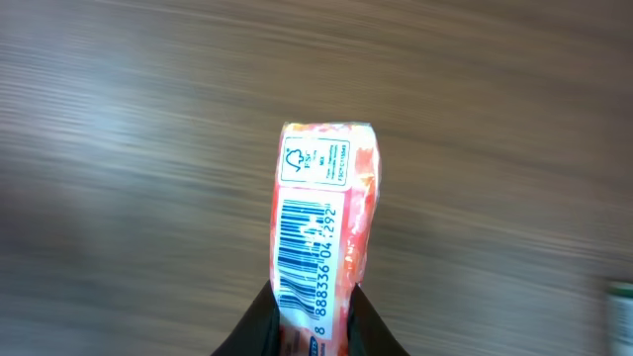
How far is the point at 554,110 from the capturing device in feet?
0.691

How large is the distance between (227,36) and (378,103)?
107mm

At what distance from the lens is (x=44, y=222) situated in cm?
18.3

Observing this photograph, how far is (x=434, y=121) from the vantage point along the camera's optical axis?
0.205 m

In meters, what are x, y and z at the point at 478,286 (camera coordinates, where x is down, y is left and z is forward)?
(0.065, -0.098, 0.189)

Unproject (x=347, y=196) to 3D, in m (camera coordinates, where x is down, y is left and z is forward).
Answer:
(0.005, -0.008, 0.076)

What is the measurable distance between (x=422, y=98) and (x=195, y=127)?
14.5 cm

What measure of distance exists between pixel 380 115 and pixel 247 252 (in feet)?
0.384

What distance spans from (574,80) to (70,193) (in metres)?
0.329

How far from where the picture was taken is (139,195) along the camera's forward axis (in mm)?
188

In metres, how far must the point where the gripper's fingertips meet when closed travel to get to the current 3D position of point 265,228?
0.098

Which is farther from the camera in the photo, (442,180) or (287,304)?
(442,180)

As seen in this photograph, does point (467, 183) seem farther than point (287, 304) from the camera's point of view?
Yes

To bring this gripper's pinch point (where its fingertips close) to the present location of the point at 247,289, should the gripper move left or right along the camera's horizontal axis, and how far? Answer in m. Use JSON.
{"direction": "left", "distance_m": 0.037}

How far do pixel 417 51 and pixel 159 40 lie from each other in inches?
6.65

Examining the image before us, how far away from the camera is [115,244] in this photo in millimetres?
183

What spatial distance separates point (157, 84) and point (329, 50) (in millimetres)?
112

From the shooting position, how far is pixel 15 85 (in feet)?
0.640

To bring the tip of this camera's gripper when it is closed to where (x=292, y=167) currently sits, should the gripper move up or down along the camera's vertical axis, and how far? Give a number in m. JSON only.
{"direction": "up", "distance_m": 0.037}

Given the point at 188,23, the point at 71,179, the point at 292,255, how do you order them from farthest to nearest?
the point at 188,23
the point at 71,179
the point at 292,255

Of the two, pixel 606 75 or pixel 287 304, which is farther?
pixel 606 75

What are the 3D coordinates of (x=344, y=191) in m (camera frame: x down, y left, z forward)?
(0.003, -0.007, 0.076)

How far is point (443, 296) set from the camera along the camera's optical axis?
187 millimetres

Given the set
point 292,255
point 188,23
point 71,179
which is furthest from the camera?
point 188,23

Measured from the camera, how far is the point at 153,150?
193mm

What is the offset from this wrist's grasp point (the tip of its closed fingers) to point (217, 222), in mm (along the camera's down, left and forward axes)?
(-8, 56, 93)

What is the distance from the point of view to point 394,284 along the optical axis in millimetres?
187
